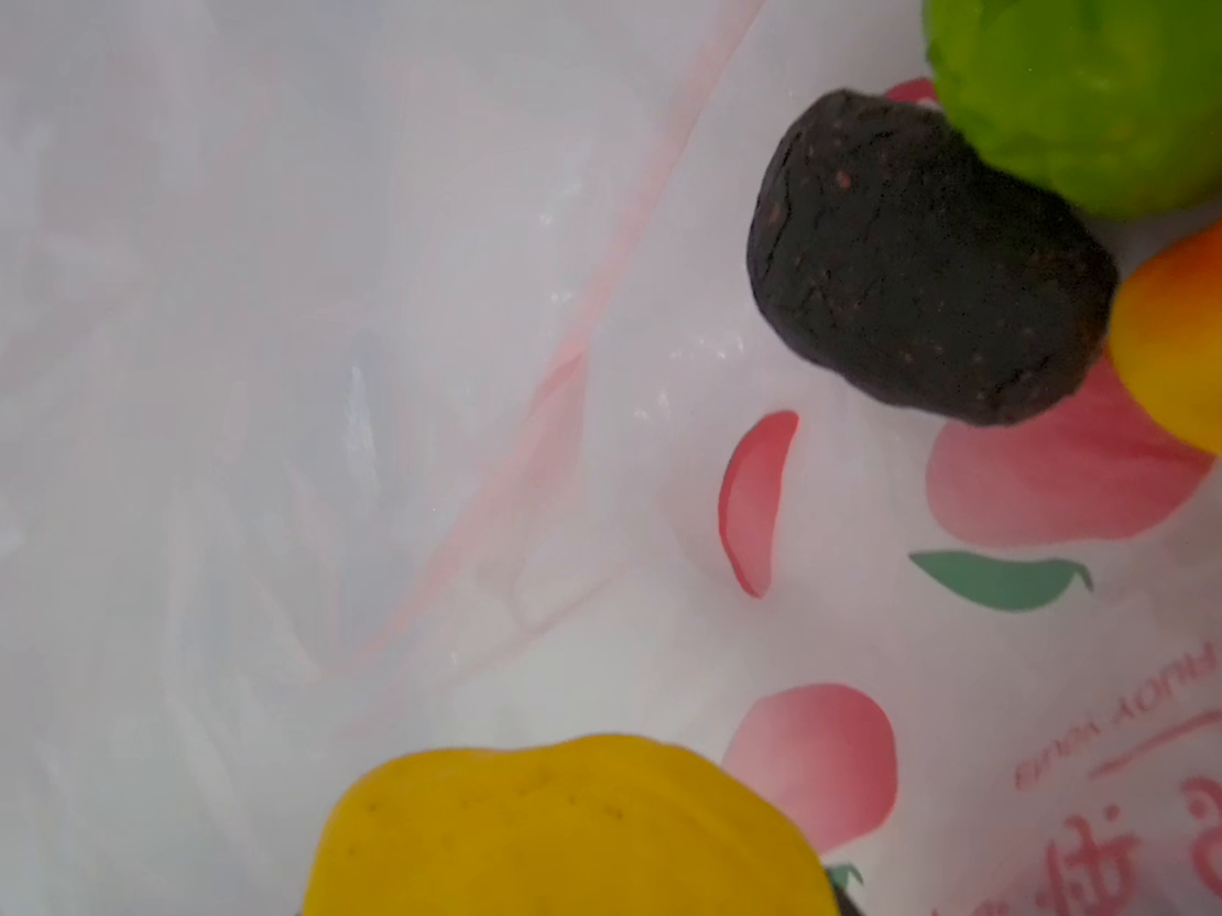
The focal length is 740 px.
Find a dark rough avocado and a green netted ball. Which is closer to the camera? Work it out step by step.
Dark rough avocado: at (924, 264), depth ≈ 14.8 cm
Green netted ball: at (1166, 23), depth ≈ 10.2 cm
Comparison: 10.2 < 14.8
Closer to the camera: green netted ball
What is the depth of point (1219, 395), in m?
0.124
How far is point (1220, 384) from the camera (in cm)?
12.3
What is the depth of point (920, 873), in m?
0.212
